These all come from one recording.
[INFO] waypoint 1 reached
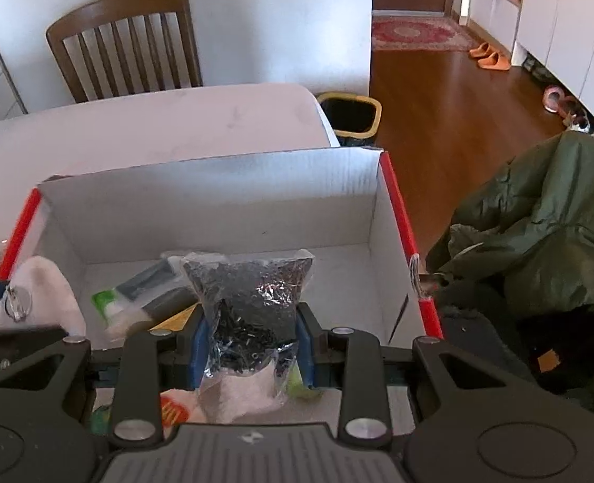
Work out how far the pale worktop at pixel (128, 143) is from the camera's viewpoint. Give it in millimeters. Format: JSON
{"estimate_mm": 468}

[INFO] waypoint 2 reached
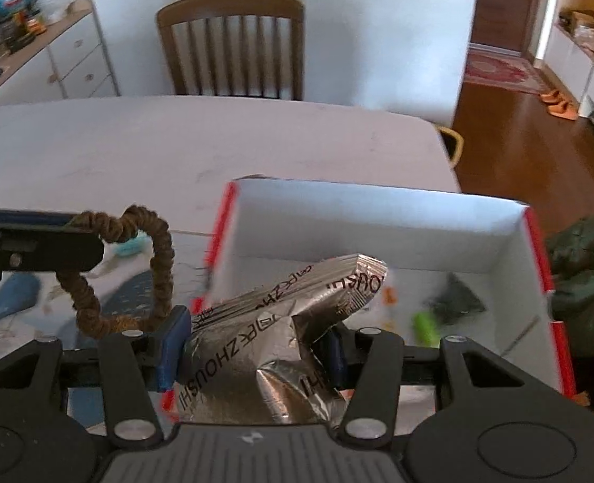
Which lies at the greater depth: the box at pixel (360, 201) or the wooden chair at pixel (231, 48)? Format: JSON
{"estimate": "wooden chair"}

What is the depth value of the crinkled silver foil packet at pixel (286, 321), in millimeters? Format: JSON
{"estimate_mm": 107}

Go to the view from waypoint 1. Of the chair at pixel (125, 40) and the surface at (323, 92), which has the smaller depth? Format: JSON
{"estimate": "chair at pixel (125, 40)"}

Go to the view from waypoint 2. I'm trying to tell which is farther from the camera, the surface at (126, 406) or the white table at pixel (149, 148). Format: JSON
{"estimate": "white table at pixel (149, 148)"}

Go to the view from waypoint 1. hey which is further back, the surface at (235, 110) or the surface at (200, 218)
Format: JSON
{"estimate": "surface at (235, 110)"}

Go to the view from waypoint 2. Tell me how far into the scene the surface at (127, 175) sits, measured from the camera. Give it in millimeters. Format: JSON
{"estimate_mm": 516}

